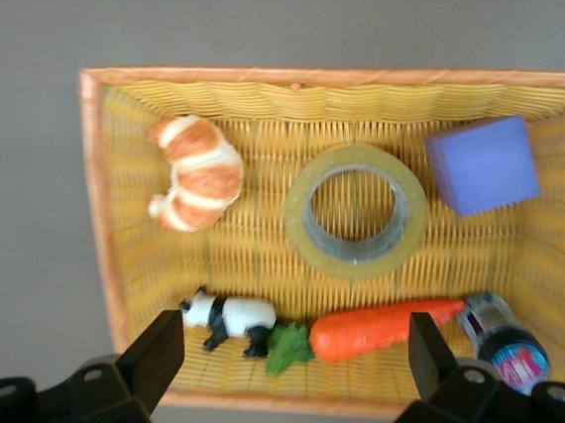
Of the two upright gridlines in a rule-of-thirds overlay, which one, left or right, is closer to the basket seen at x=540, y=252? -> right
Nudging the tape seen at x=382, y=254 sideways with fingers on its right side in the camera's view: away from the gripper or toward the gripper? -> toward the gripper
